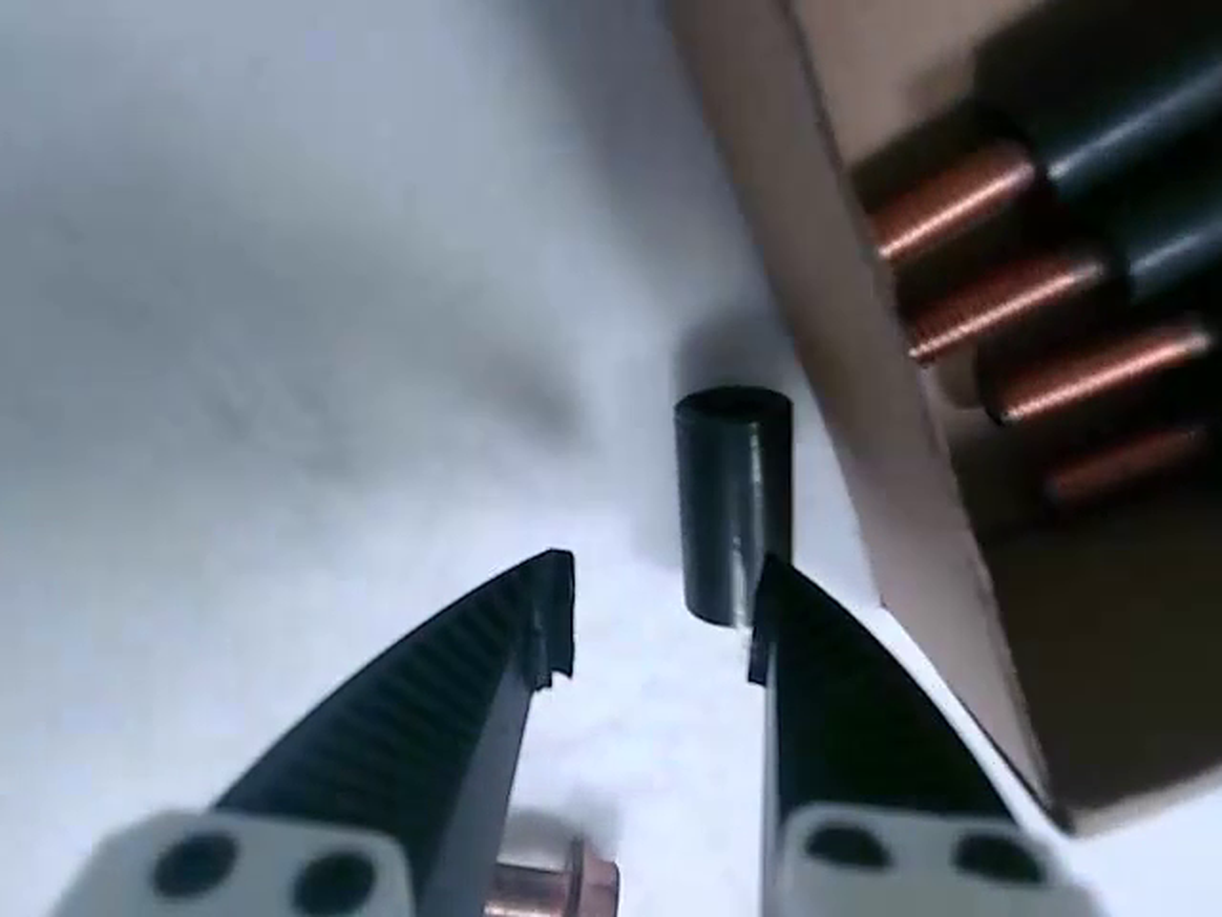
Check the length of the sleeve at (x=736, y=505). I need it in meters. Answer in a sentence.

The longest measurement of the sleeve at (x=736, y=505) is around 0.039 metres.

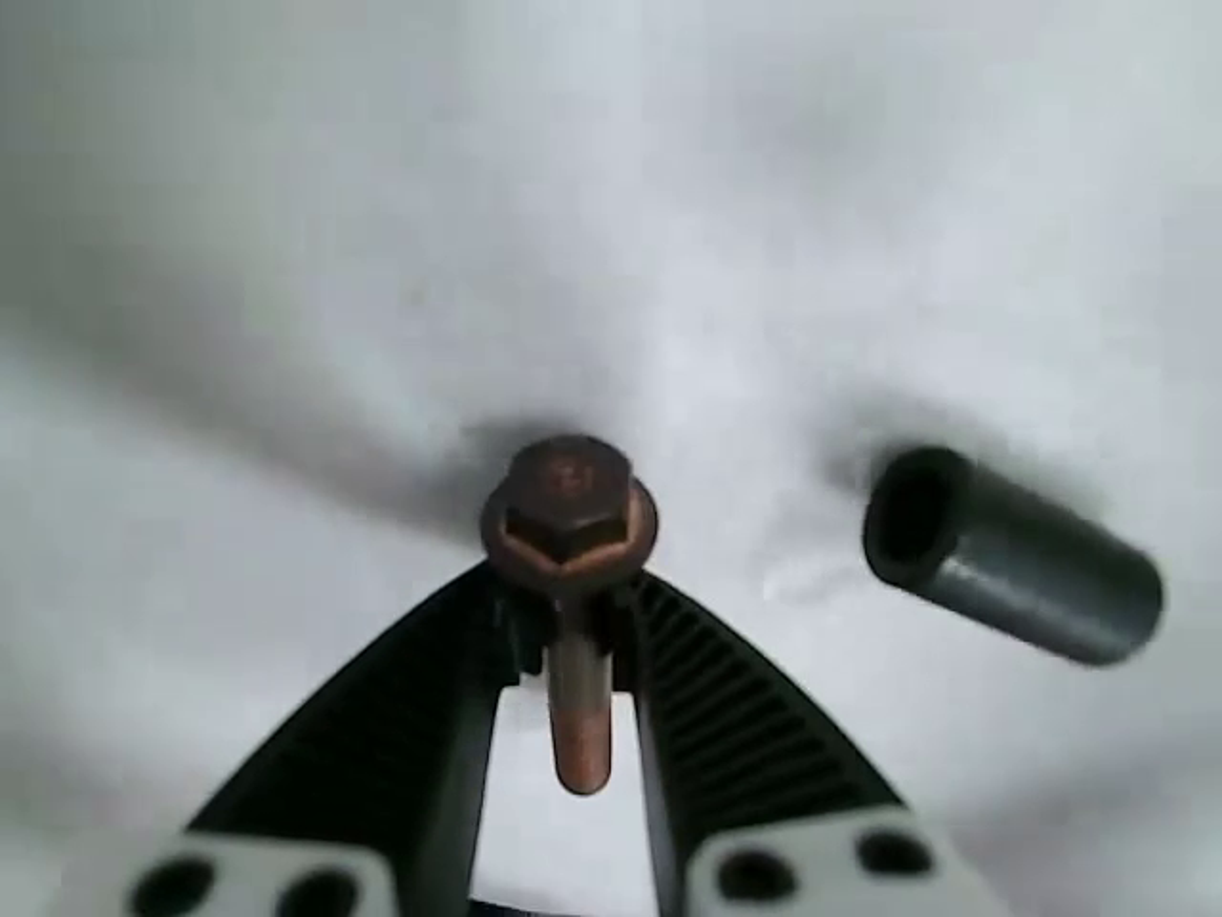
Check the length of the black sleeve at (x=1012, y=560). I need it in meters. Answer in a sentence.

The longest measurement of the black sleeve at (x=1012, y=560) is around 0.052 metres.

